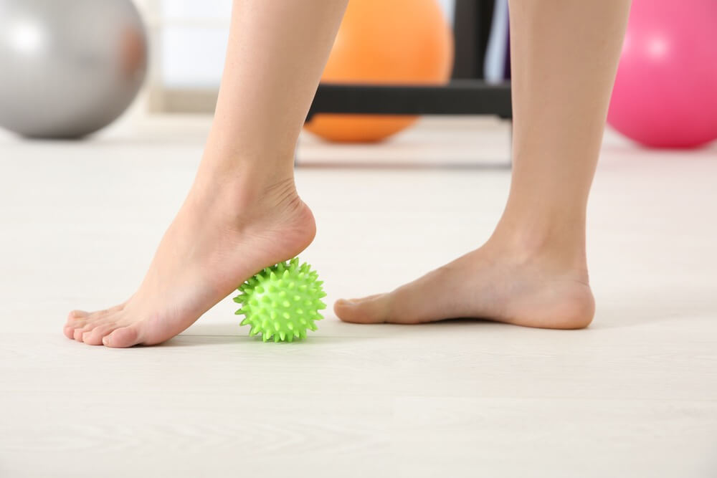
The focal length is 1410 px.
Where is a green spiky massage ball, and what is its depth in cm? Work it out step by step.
Position in the image: (282, 301)
Opposite edges: (241, 321), (323, 283)
Apparent size = sqrt((323 - 241)**2 + (321 - 283)**2) = 90 px
Real size ~ 8.1 cm
Depth = focal length * real size / apparent size = 1410 * 8.1 / 90 = 126.9 cm
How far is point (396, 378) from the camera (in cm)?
117.5
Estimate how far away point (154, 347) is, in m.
1.264
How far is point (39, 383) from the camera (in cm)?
115.3
